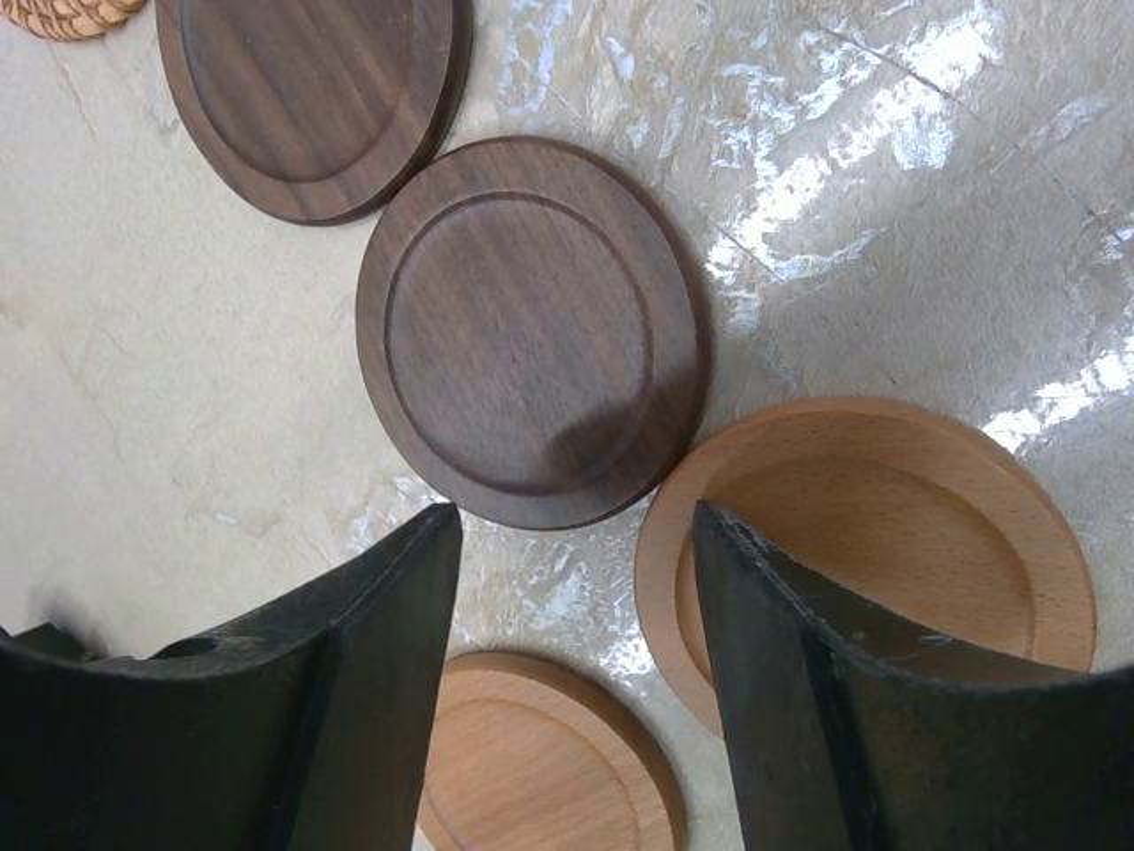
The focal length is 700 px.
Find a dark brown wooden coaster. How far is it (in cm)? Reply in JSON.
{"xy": [534, 344], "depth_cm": 15.7}
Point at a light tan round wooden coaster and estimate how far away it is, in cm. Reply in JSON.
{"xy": [541, 763], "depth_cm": 19.2}
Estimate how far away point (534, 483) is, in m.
0.17
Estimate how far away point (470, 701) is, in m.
0.20
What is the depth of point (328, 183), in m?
0.17
